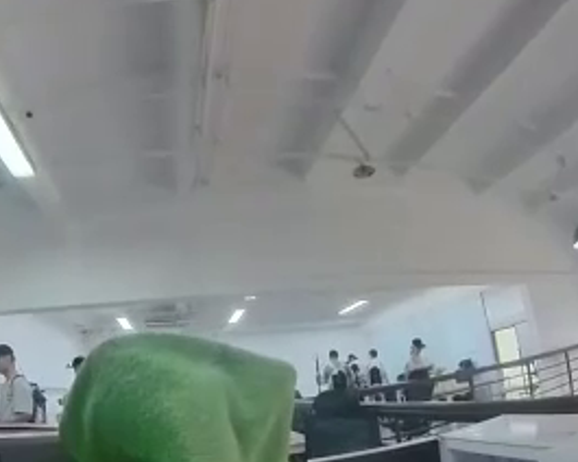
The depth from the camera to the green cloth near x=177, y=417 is 0.08 meters.
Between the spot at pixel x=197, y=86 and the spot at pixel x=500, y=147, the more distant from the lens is the spot at pixel x=500, y=147.
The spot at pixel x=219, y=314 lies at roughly 4.48 meters from the camera.
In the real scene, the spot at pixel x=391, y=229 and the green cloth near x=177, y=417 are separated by 4.21 meters, point to point.
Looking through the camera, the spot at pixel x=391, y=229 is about 4.09 meters away.
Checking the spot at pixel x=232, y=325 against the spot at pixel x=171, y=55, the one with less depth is the spot at pixel x=171, y=55.
